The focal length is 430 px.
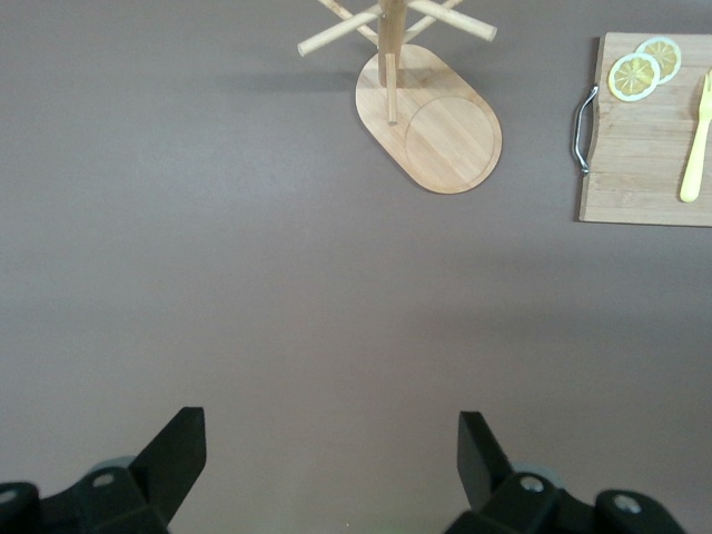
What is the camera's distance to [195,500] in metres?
0.682

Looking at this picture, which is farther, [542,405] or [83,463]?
[83,463]

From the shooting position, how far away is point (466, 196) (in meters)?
0.596

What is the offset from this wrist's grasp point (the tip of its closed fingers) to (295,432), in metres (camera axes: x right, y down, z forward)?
(-0.088, 0.183, 0.493)

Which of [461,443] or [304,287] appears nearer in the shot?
[461,443]

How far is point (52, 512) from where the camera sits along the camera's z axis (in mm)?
101

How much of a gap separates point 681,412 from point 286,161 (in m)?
0.679

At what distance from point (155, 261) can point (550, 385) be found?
60.6cm

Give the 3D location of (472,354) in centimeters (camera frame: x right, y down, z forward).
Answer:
(16.4, 12.0, 62.8)

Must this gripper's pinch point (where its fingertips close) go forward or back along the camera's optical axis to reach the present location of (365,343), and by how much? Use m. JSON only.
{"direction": "forward", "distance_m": 0.468}

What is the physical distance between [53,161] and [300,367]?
0.462 metres

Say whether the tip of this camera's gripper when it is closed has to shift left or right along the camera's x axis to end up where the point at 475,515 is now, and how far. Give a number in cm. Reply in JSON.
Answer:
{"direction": "right", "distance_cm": 3.4}

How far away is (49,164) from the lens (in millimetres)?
612

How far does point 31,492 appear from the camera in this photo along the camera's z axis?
0.347 feet

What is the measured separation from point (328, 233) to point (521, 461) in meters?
0.449

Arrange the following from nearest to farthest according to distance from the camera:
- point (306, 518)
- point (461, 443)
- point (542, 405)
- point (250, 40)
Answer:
point (461, 443)
point (250, 40)
point (542, 405)
point (306, 518)

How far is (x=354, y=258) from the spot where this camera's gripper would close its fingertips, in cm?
45.8

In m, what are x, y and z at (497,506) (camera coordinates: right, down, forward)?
(0.031, 0.053, 0.097)

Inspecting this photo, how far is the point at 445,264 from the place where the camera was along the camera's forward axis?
2.005 ft

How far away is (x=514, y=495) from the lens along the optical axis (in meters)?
0.101

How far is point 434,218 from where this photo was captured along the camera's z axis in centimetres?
60.2

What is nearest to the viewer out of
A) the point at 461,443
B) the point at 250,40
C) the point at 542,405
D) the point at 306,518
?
the point at 461,443

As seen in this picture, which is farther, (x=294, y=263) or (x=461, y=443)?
(x=294, y=263)

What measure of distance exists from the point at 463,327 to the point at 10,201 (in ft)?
2.240

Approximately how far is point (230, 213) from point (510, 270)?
404 mm

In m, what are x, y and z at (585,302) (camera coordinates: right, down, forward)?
(0.322, 0.043, 0.610)

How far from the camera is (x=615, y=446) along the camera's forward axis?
0.640 m
